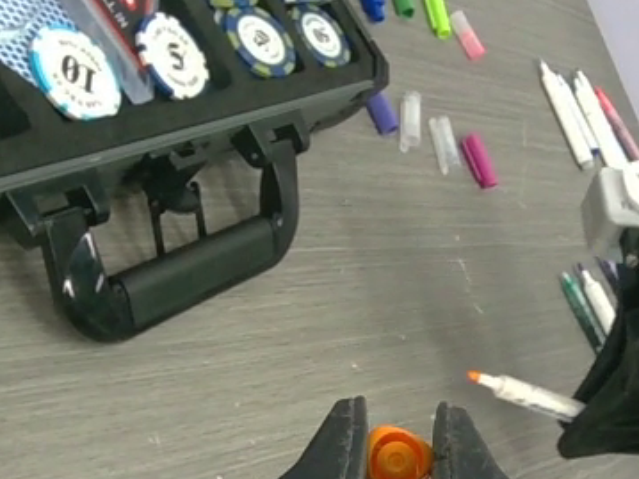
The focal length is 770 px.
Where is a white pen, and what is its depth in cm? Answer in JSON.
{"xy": [522, 394], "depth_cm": 43.1}
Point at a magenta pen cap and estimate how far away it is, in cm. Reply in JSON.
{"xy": [474, 150], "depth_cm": 55.6}
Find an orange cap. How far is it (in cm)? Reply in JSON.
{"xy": [401, 456], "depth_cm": 13.8}
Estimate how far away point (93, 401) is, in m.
0.307
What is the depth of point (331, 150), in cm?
46.0
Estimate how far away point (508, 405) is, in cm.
48.8
